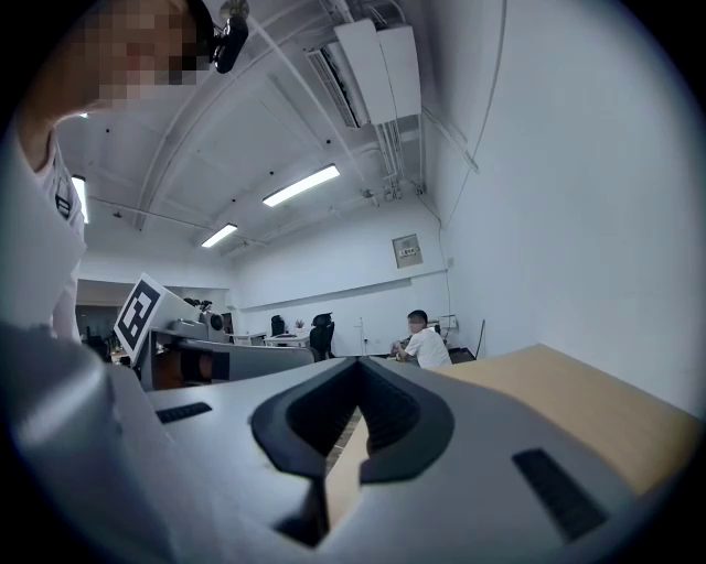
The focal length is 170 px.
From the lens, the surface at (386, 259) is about 3.0 metres away.
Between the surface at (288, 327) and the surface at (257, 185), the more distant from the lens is the surface at (288, 327).
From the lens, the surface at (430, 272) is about 2.7 metres away.
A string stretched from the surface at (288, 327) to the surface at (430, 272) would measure 3.3 metres.
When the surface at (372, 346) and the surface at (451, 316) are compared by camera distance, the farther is the surface at (372, 346).
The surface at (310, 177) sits 1.8 metres from the camera.
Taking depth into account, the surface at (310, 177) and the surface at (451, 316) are 2.9 metres apart.
